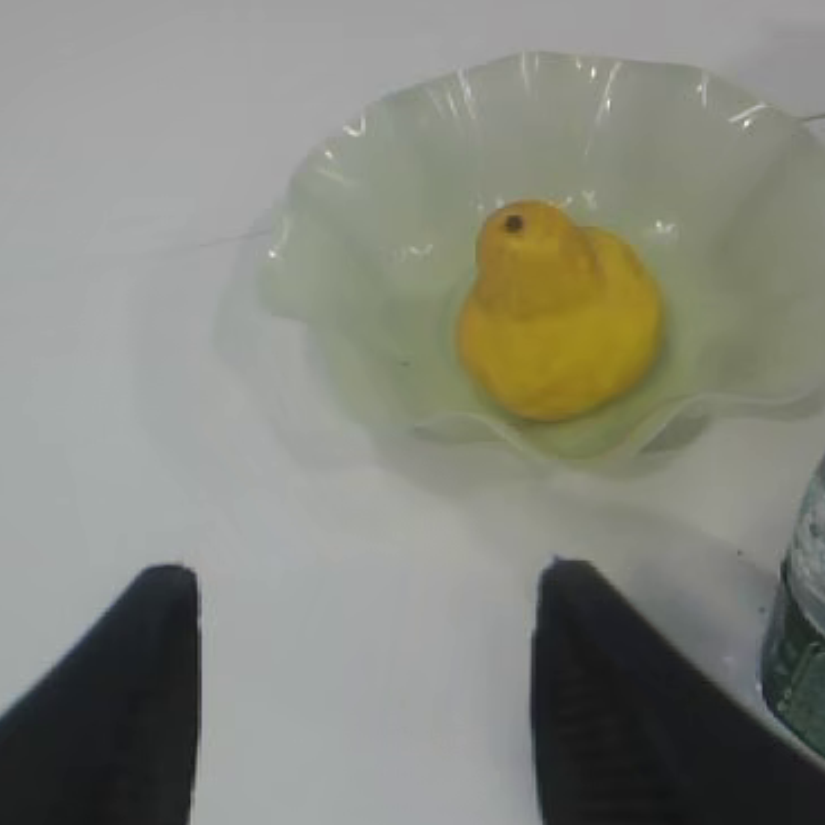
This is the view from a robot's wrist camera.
How far is the plate near x=366, y=220 beyond where the jaws currently end, along the gripper axis? Reply in plain English.
Answer:
About 35.3 cm, forward only.
How far is the yellow pear near x=557, y=310 beyond where the jaws currently end, along the gripper axis? Reply in plain English.
Answer:
About 25.4 cm, forward only.
Do I correct left or right to get aligned with the yellow pear near x=557, y=310? Reply in plain English.
Answer:
Hmm, right.
left/right distance from the fingertips to the plate near x=366, y=220
Reply in plain English.
Answer:
It comes to 0.4 cm to the right.
